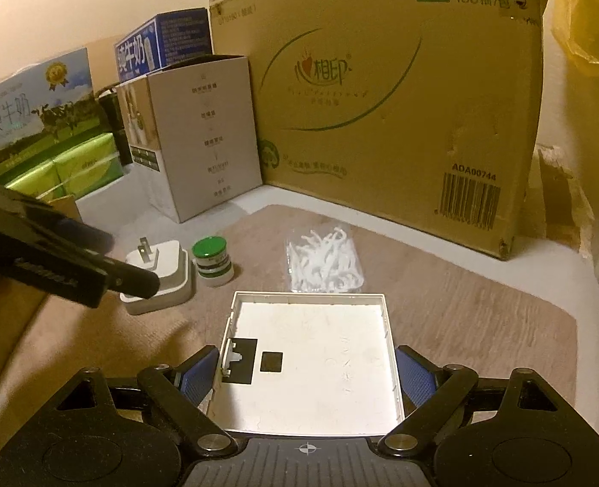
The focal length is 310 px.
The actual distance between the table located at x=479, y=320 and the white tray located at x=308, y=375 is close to 14.6 centimetres.
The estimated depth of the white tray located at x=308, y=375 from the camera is 13.2 centimetres.
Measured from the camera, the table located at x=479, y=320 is 20.2 centimetres away.
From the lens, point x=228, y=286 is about 26.1 centimetres away.
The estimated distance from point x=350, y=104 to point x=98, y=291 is 26.5 centimetres.
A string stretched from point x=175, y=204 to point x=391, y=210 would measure 23.9 centimetres.
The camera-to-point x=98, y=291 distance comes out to 13.6 centimetres.
